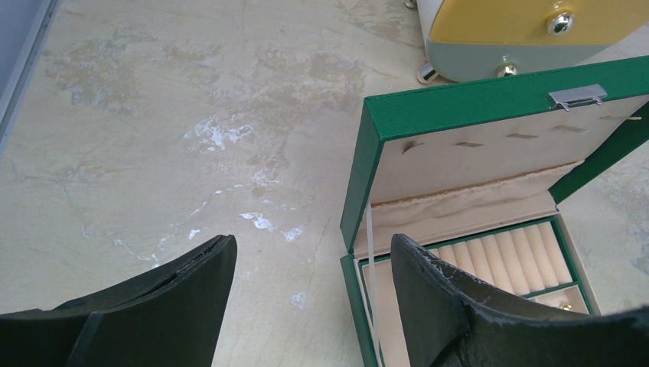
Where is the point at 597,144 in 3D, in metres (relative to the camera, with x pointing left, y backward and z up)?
(-0.224, -0.272, 0.036)

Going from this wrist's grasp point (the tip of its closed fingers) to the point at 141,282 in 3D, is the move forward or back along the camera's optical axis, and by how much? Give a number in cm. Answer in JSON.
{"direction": "back", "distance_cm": 6.0}

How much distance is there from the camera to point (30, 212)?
0.341 metres

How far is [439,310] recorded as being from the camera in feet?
0.280

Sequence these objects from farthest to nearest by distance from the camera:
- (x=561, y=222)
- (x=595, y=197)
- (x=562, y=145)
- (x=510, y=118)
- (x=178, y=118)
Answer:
(x=595, y=197), (x=178, y=118), (x=561, y=222), (x=562, y=145), (x=510, y=118)

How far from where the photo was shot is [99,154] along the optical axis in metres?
0.365

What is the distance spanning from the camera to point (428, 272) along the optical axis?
0.318 ft

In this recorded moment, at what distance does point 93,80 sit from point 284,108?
229mm

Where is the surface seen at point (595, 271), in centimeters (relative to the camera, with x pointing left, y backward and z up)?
(-31.5, -38.5, -10.1)

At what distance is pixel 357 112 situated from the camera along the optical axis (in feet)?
1.352

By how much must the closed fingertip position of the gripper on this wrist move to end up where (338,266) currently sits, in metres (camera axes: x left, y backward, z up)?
(-0.018, -0.209, -0.062)

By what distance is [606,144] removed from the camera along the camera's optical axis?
0.273 meters

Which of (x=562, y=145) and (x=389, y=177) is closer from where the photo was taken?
(x=389, y=177)

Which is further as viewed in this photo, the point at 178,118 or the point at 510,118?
the point at 178,118

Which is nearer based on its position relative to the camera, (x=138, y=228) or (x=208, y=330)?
(x=208, y=330)

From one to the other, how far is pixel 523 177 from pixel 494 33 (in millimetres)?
149

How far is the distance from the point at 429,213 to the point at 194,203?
247 mm

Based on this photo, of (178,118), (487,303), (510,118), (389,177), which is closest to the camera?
(487,303)

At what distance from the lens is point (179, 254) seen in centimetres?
34.4

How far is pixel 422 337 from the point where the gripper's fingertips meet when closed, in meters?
0.064

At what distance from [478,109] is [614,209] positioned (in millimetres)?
379

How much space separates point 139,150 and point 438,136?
328 millimetres

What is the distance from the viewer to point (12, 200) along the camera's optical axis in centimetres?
34.3

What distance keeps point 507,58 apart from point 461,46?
0.206 ft

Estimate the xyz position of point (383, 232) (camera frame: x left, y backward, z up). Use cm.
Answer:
(-5.1, -31.1, -4.3)

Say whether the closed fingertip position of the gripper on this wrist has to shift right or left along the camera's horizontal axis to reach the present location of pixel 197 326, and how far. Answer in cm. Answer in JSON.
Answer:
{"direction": "left", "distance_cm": 3.4}

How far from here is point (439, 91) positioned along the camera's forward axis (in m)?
0.172
